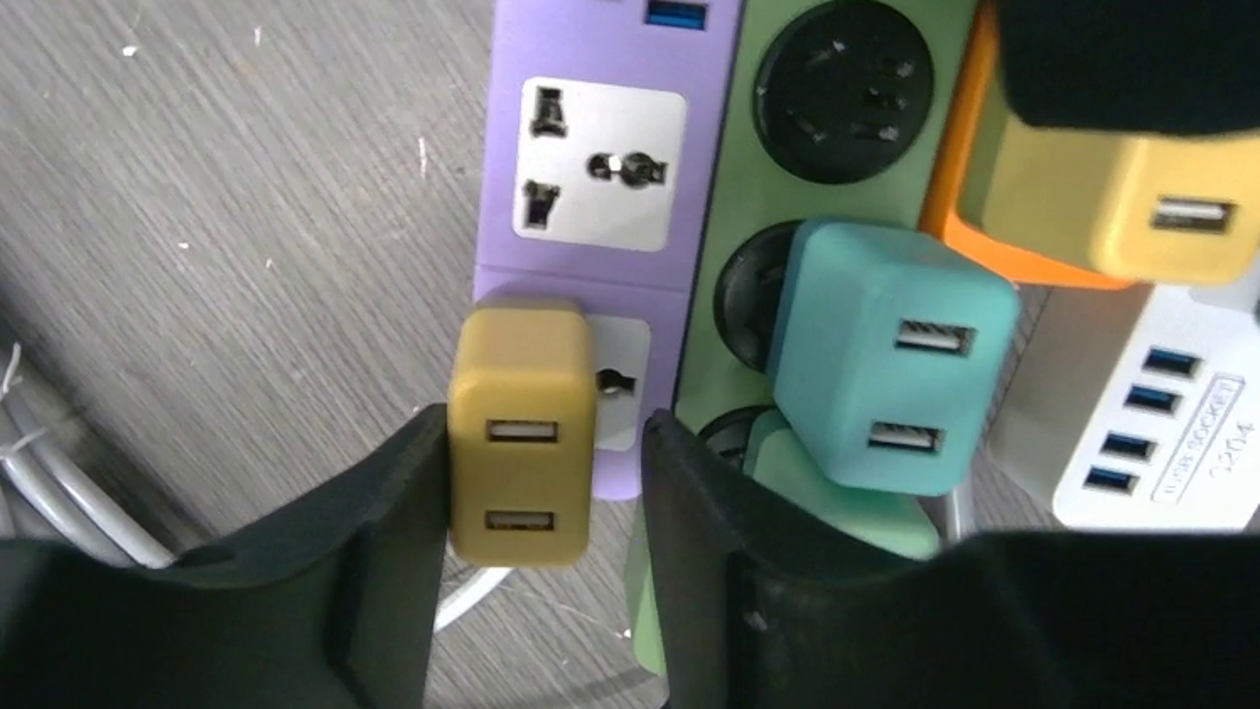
1. If the image were displayed upside down on a monitor, which of the green strip at (815, 86) or the mustard-yellow USB plug at (520, 458) would a viewer see further up the screen?
The mustard-yellow USB plug
2. Does the yellow plug at (1134, 196) come before or after the image centre in a left-to-right scan?
After
3. Judging sizes from this photo as if everything were the same distance away, would you overestimate or underestimate the size of the white strip at (1169, 424) relative to the yellow plug at (1134, 196)?
Underestimate
4. If the camera were pointing due north, would the yellow plug at (1134, 196) be east or west of the green strip at (815, 86)?
East
5. In 'from the camera, the green strip at (815, 86) is on the ___ of the mustard-yellow USB plug at (520, 458)', which option is incorrect, right or left?
Left
6. For someone standing in front of the camera and facing it, is the teal plug at (891, 357) to their left or right?
Left
